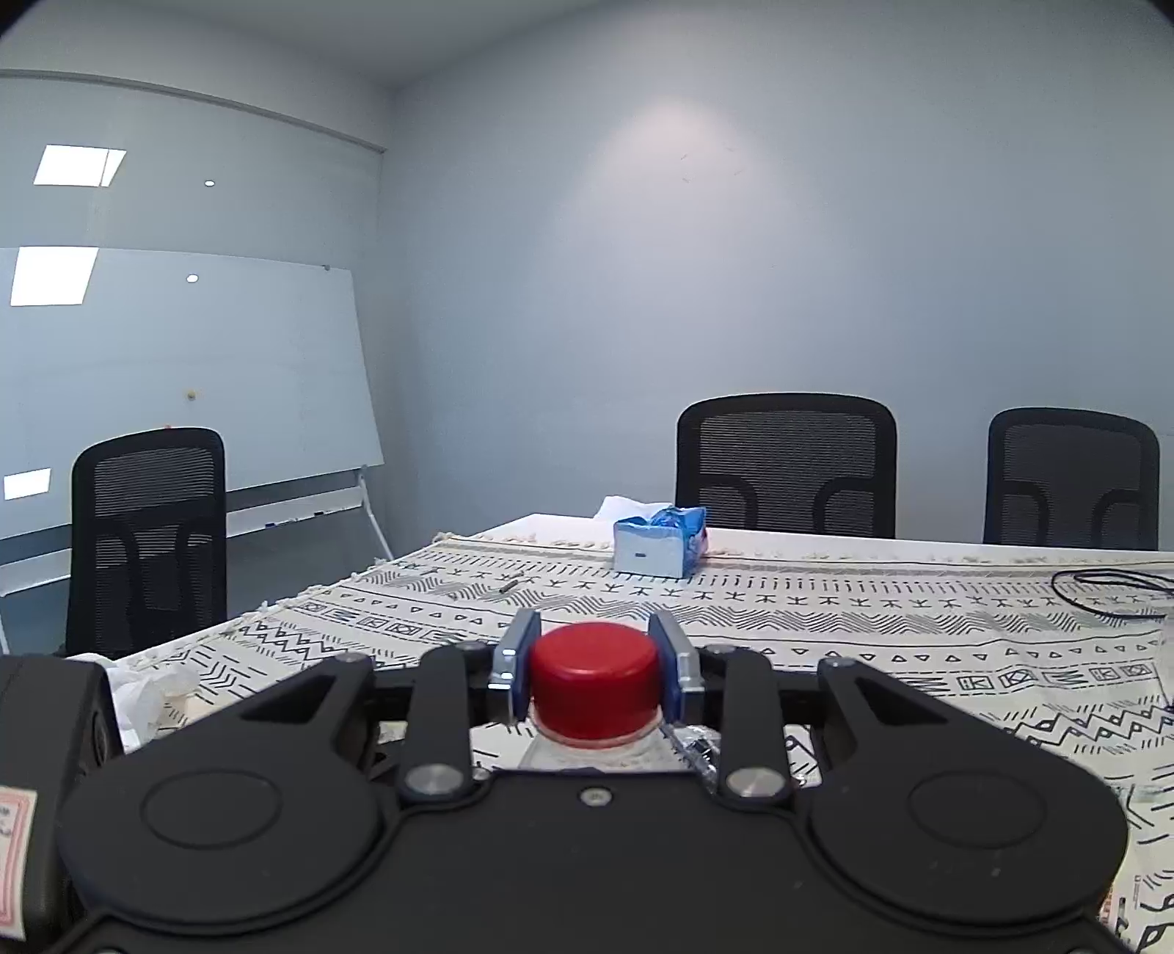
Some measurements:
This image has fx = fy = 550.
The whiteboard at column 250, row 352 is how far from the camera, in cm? Around 170.1 centimeters
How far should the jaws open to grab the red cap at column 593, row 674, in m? Around 0.027 meters
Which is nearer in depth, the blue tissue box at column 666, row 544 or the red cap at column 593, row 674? The red cap
